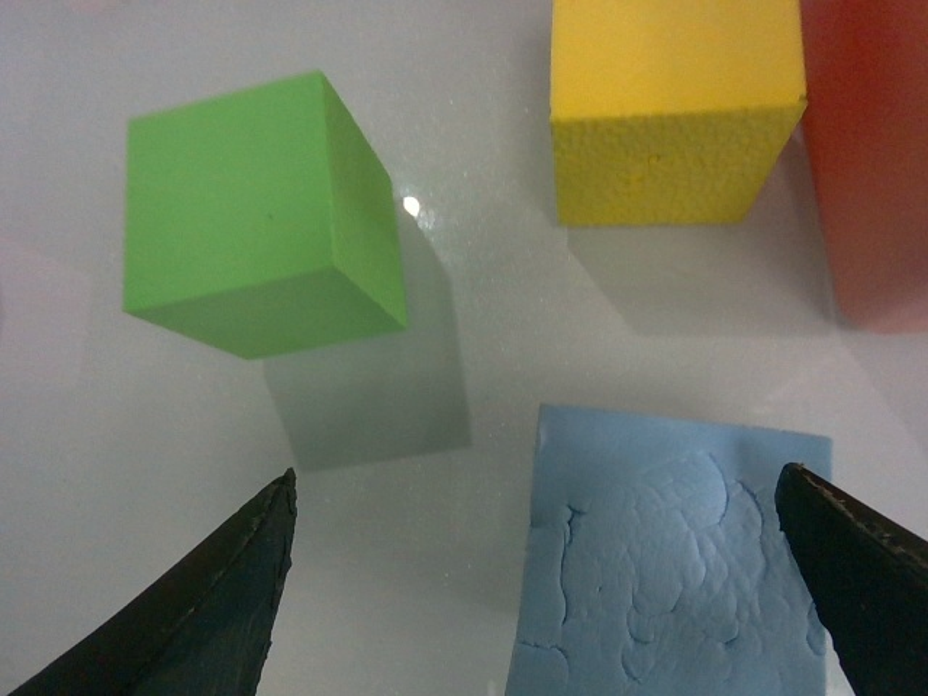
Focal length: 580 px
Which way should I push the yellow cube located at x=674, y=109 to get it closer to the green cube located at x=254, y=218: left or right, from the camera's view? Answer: left
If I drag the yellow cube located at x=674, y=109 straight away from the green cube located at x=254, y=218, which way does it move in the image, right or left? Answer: right
